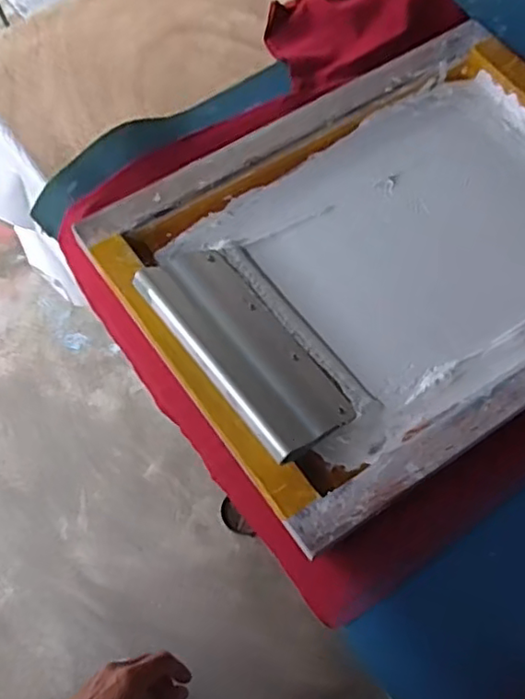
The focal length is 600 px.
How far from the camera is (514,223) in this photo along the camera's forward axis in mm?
775

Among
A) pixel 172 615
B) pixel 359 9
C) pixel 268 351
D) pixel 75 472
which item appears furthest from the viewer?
pixel 75 472

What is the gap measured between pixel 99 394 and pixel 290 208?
104.6 cm

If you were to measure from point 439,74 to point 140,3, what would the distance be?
0.451 meters

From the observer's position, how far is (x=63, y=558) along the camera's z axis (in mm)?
1440

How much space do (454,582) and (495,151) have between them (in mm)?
545

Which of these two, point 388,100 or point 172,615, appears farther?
point 172,615

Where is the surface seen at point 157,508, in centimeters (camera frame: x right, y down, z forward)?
(-26.8, 42.1, 151.5)

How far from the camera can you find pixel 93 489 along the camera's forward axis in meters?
1.527

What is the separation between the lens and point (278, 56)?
3.086 ft

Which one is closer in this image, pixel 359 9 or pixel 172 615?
pixel 359 9

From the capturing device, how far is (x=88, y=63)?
921 mm

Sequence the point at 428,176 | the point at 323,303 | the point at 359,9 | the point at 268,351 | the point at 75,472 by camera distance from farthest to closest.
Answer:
1. the point at 75,472
2. the point at 359,9
3. the point at 428,176
4. the point at 323,303
5. the point at 268,351

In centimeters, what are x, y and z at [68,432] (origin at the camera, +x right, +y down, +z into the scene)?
(-50.9, 23.6, 159.9)

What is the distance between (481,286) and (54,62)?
64.3 centimetres

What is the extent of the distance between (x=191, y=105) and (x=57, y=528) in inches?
41.57

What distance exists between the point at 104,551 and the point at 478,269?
114.0cm

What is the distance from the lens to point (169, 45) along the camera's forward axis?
3.136 ft

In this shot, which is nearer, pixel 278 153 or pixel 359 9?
pixel 278 153

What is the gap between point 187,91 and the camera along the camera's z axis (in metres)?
0.907

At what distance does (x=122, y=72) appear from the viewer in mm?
920

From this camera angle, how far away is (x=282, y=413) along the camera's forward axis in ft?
1.938

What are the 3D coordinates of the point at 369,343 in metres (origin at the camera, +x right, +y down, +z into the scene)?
(0.123, 0.001, 0.692)
